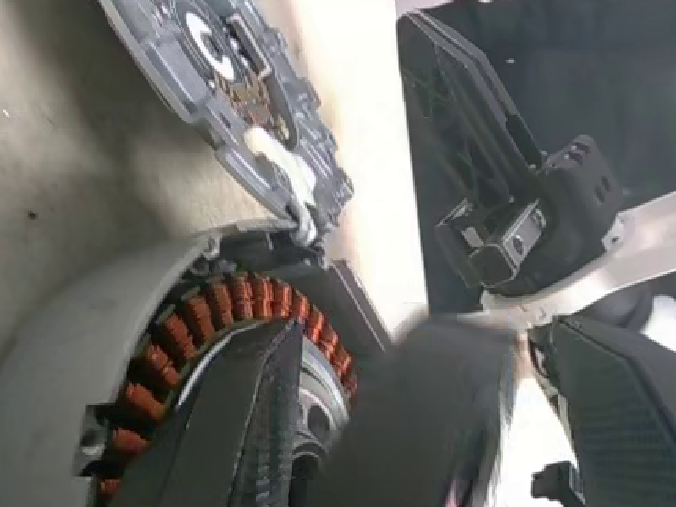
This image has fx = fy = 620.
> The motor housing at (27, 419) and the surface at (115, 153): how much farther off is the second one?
4.9 cm.
